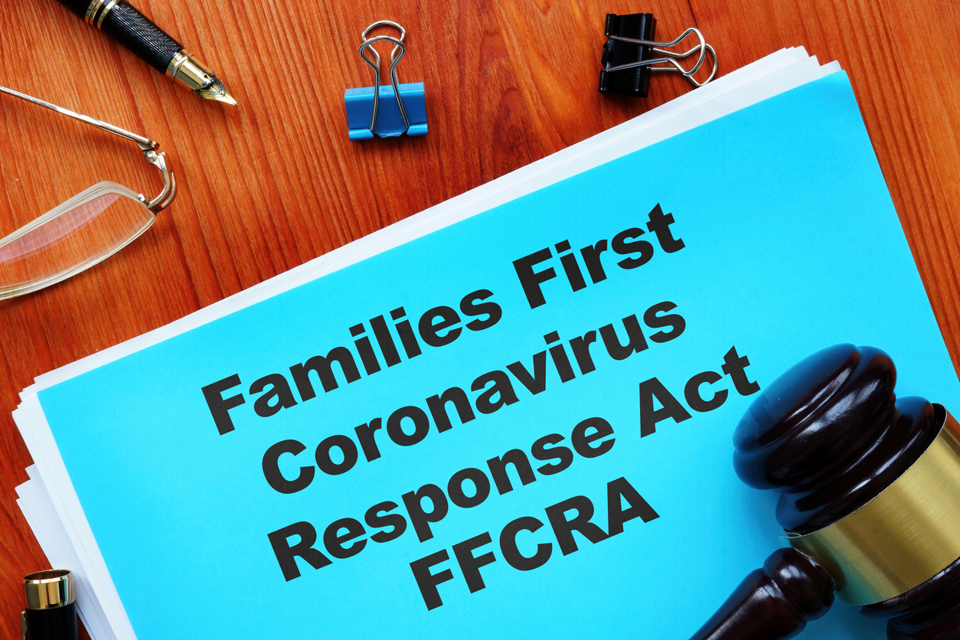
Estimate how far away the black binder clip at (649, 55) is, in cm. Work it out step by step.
Endpoints: (601, 55), (717, 55)
Physical size: about 2.8 cm
Size in the image = 717 - 601 = 116 px
Focal length: about 1200 px
Depth = focal length * physical size / size in the image = 1200 * 2.8 / 116 = 29.0 cm
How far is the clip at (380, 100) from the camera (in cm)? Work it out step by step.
Endpoints: (386, 20), (386, 137)
Physical size: about 2.8 cm
Size in the image = 137 - 20 = 117 px
Depth = focal length * physical size / size in the image = 1200 * 2.8 / 117 = 28.7 cm
